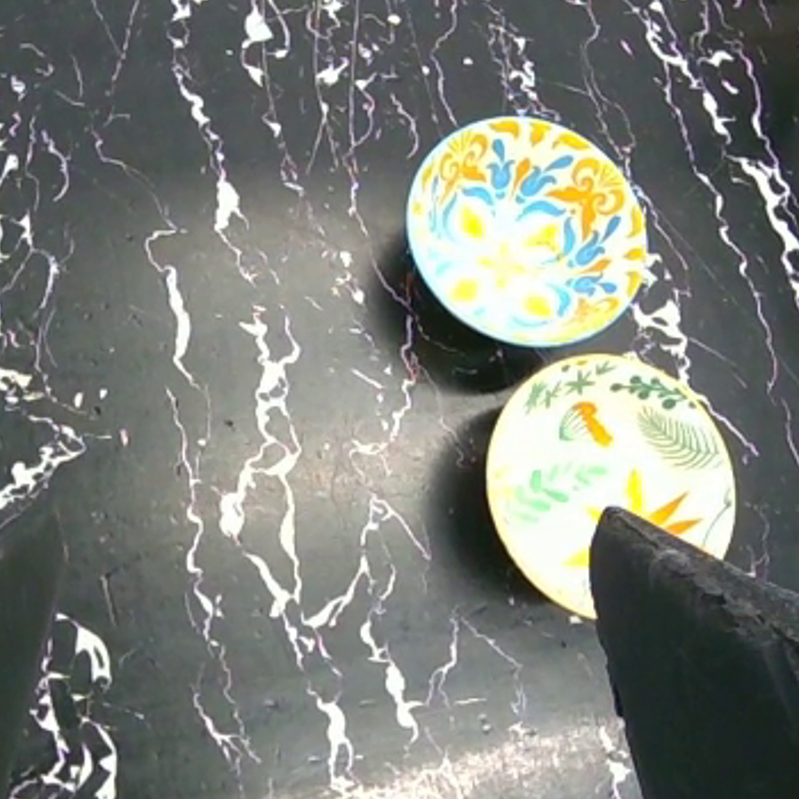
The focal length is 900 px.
How much approach distance remains between the fingertips and the orange-floral bowl at [523, 224], in meters?
0.302 m

What lateral offset do the fingertips have to make up to be aligned with the orange-floral bowl at [523, 224], in meters?
Right 0.102 m

